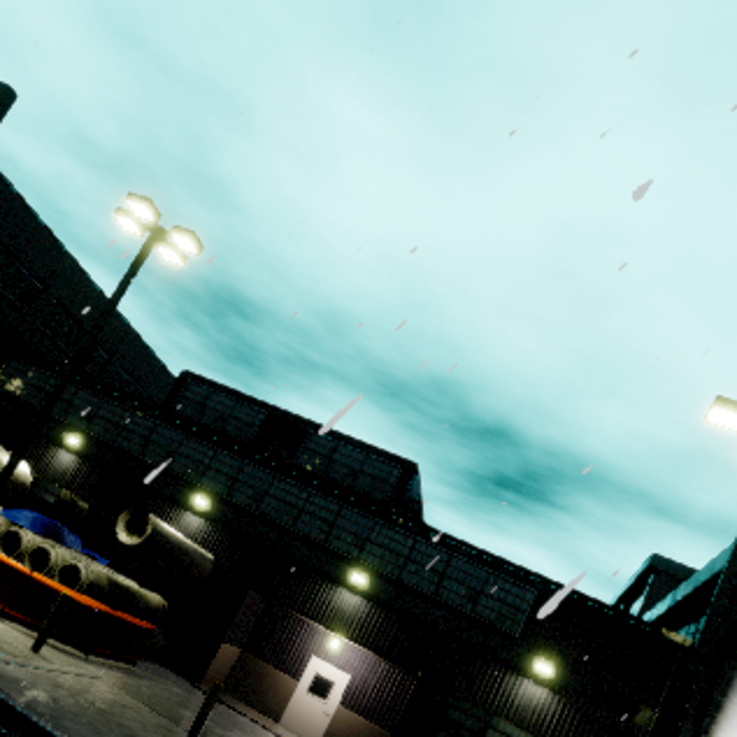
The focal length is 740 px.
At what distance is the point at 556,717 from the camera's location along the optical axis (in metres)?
20.6

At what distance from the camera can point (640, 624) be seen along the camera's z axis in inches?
841

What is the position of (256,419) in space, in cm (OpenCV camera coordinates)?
(-466, 227, 2972)

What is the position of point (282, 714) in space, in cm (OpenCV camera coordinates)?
(-290, 1158, 2325)

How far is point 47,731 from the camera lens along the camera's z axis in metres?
8.88

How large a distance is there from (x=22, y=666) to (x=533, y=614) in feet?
49.4

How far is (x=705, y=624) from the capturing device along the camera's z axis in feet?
41.7

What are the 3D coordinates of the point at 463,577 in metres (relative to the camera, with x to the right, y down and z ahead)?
(2.82, 6.61, 22.82)

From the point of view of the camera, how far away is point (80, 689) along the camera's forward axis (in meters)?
12.3

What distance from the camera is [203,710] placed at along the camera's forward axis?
512 inches

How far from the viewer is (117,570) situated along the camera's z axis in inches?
954

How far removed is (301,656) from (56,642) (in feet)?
32.1

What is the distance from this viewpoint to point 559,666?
69.4ft

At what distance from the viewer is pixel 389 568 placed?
23.2 metres
